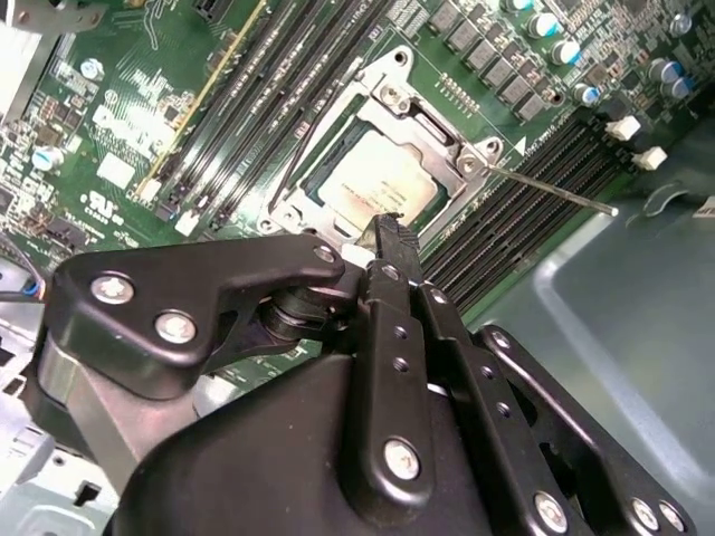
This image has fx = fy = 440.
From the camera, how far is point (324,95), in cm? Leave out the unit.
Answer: 18.2
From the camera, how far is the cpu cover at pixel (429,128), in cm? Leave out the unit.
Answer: 18.6
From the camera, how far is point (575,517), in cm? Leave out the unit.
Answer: 6.9
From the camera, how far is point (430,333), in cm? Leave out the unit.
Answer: 11.4
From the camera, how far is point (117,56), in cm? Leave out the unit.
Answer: 17.3
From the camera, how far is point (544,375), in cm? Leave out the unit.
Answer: 11.6
